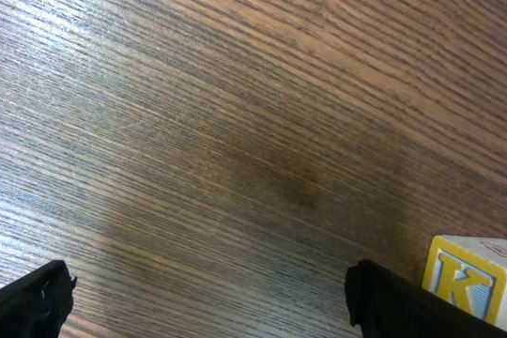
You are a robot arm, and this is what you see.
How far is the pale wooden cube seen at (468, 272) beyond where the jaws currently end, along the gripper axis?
0.008 m

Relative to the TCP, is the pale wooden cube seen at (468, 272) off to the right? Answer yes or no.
yes

